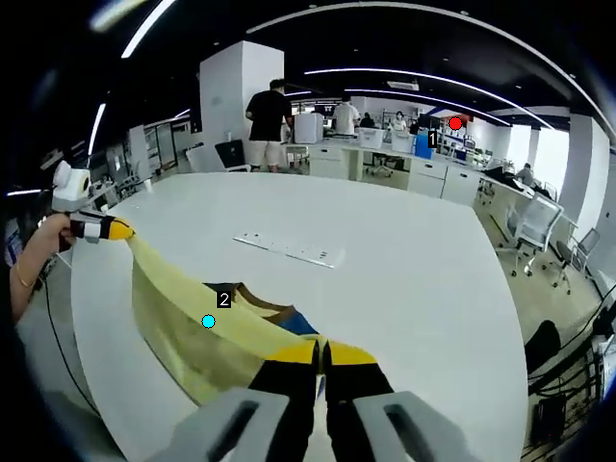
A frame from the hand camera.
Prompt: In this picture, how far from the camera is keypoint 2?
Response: 13.3 cm

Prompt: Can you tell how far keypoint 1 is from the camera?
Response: 433.3 cm

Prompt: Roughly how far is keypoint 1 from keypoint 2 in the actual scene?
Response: 717.6 cm

